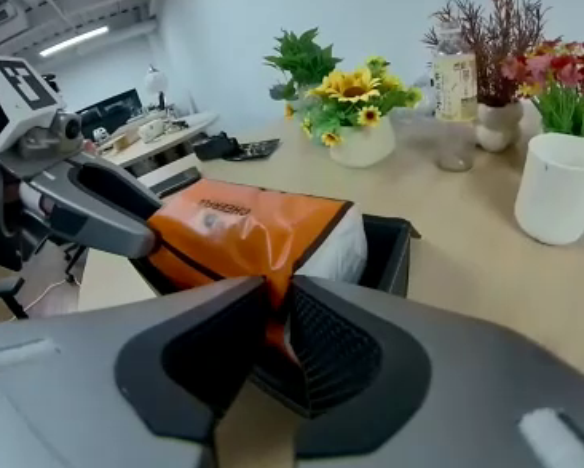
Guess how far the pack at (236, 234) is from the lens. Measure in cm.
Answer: ~13.2 cm.
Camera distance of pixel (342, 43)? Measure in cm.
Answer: ~81.7 cm.
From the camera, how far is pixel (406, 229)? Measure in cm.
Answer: ~16.1 cm.
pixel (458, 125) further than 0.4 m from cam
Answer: No.
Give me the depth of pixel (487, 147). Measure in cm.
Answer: ~33.4 cm.
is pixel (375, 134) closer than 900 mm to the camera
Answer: Yes.
